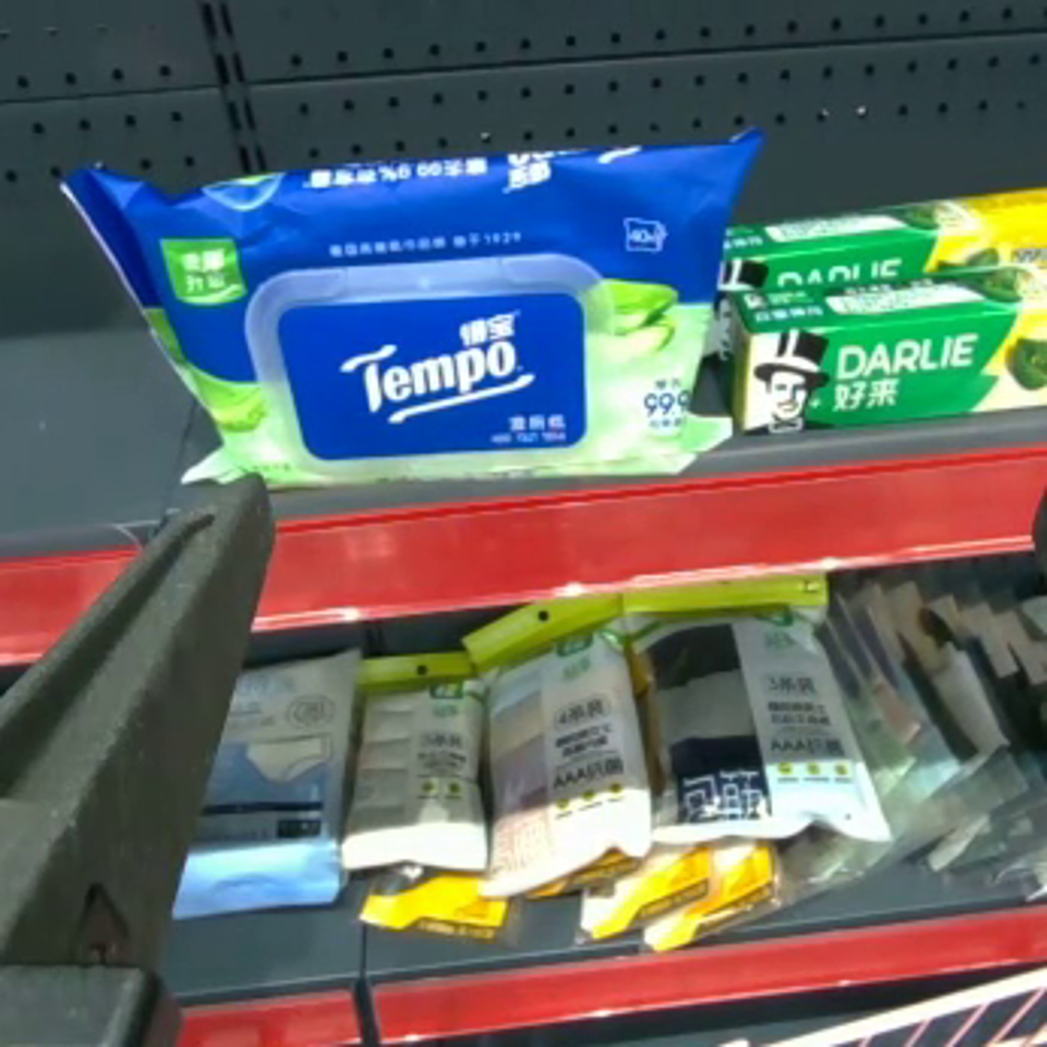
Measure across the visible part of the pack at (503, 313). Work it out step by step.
Physical span ≈ 18.9 cm
Opposite edges: (154, 332), (713, 302)
Apparent span = √((713 - 154)² + (332 - 302)²) = 560 px
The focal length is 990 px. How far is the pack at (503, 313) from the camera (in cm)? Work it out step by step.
Depth = focal length · physical span / apparent span = 990 · 18.9 / 560 = 33.4 cm
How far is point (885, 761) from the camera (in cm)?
70.1
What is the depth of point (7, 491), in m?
0.39
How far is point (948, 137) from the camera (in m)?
0.60
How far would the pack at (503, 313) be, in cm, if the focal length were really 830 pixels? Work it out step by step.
Depth = focal length · physical span / apparent span = 830 · 18.9 / 560 = 28.0 cm
